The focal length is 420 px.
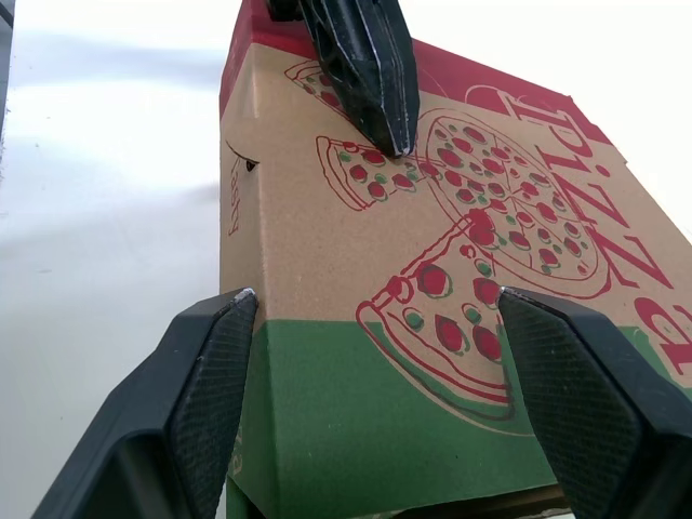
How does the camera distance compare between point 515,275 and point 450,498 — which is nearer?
point 450,498

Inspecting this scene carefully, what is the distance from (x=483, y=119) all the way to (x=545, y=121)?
0.050m

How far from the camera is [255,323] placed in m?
0.104

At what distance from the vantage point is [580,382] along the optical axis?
0.231 ft

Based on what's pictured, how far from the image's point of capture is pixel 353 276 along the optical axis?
0.117 m

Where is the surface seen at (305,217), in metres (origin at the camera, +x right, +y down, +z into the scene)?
(-0.012, -0.012, 0.123)

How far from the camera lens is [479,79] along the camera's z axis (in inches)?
9.04

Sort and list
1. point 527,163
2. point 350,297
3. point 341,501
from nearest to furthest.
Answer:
point 341,501 → point 350,297 → point 527,163

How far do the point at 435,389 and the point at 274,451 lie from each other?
0.139 ft

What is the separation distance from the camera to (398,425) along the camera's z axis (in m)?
0.096

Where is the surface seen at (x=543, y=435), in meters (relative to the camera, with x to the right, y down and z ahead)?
(0.041, 0.037, 0.088)

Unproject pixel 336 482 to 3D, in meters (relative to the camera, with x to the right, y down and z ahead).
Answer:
(-0.002, 0.044, 0.084)

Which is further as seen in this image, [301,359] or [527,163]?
[527,163]

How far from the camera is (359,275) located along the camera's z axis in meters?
0.118

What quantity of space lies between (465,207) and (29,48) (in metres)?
0.323

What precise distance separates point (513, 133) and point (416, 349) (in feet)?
0.473

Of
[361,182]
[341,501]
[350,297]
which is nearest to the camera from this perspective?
[341,501]

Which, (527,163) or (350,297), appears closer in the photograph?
(350,297)

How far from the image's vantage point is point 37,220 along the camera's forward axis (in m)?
0.216

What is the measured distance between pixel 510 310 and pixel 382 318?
3.3 centimetres

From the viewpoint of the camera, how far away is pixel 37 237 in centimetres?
21.0

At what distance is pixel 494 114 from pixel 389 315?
14.7cm

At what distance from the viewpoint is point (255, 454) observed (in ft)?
0.300
